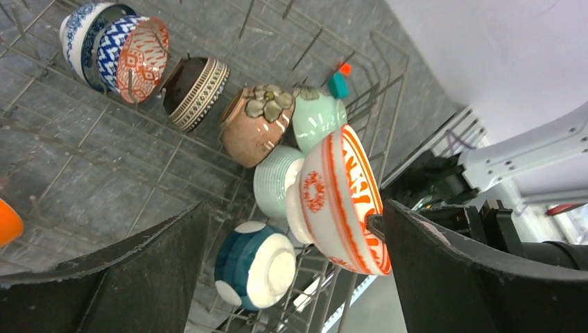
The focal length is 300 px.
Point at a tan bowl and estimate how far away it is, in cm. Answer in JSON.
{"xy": [258, 112], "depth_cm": 39.0}
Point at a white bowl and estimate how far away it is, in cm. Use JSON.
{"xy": [333, 193], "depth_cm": 18.5}
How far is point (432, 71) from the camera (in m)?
0.79
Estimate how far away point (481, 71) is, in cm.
71.1
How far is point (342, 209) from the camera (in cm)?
18.2
